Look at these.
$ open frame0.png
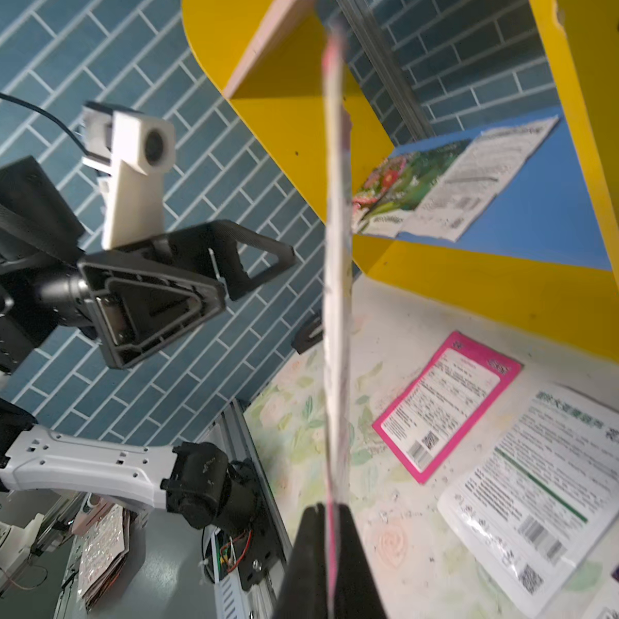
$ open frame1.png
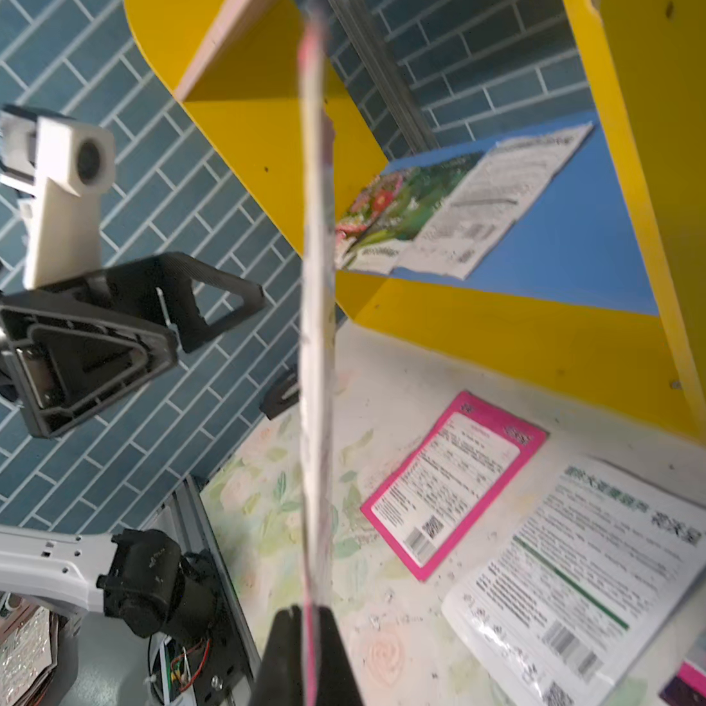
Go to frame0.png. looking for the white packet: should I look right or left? right
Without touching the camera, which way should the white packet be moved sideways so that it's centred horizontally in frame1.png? left
